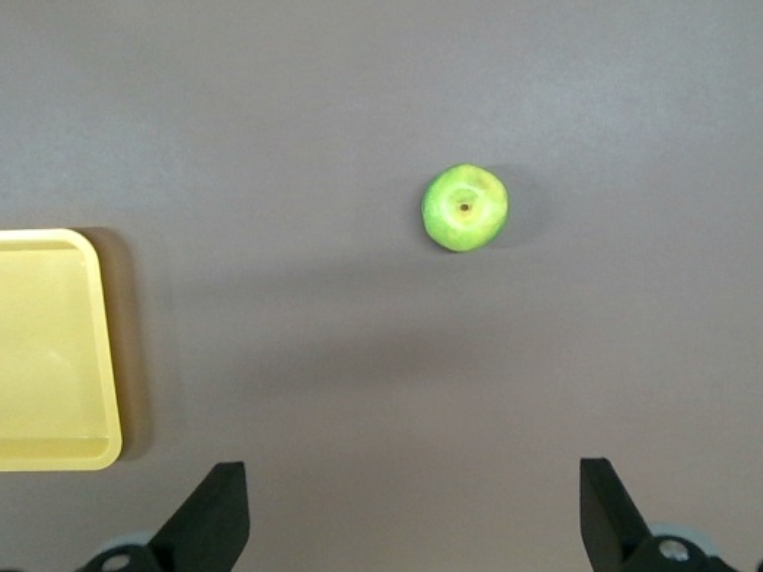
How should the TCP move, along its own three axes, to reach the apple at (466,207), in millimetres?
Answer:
right: 27; up: 70; forward: 351
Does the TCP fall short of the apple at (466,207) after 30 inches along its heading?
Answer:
No.
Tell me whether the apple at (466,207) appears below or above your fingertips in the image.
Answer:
Above.
